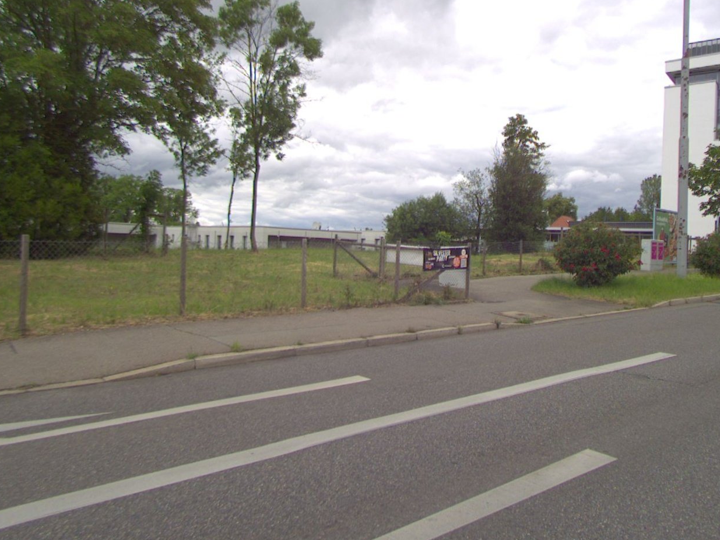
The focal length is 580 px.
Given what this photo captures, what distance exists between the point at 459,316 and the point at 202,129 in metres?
30.4

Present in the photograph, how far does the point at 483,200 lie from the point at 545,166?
10120mm

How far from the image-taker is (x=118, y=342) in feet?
25.6

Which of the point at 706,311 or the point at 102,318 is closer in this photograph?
the point at 102,318

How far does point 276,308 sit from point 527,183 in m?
49.3

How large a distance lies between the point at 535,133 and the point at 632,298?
167 ft

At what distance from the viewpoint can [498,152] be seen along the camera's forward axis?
5862 centimetres

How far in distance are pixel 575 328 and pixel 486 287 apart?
6.48 meters

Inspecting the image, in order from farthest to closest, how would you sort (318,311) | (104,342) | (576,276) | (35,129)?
(35,129) → (576,276) → (318,311) → (104,342)

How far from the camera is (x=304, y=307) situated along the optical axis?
35.7ft

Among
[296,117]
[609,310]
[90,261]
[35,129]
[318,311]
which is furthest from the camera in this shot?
[296,117]

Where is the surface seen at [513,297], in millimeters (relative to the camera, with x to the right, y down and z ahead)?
(4007, 690, 14826)

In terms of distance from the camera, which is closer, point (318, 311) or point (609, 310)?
point (318, 311)

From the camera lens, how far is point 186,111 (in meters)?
29.5

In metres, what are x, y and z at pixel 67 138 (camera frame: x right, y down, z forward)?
(-11.95, -5.21, 24.35)

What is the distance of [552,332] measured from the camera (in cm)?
965

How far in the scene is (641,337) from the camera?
30.2 feet

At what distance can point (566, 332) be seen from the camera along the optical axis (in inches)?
384

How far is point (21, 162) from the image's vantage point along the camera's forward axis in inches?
854

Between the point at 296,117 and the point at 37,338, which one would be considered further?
the point at 296,117

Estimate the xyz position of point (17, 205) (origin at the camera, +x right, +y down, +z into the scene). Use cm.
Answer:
(-1199, -220, 2106)

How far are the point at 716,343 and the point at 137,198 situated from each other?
23711 millimetres

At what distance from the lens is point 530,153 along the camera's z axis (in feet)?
204
